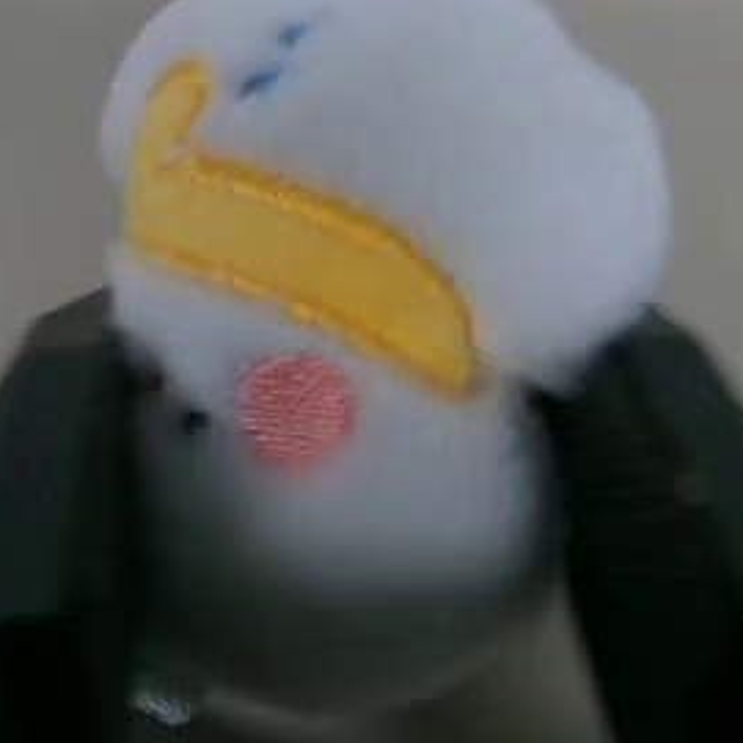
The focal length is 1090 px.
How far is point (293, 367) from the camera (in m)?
0.073
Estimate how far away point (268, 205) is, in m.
0.076
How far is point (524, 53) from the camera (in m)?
0.080
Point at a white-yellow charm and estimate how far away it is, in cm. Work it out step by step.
Position in the image: (378, 273)
Edge pixels: (125, 331), (647, 297)
Size in the image = sqrt((647 - 125)**2 + (331 - 297)**2) = 523 px
Physical size ~ 3.7 cm
Distance from the camera = focal length * physical size / size in the image = 1090 * 3.7 / 523 = 7.7 cm
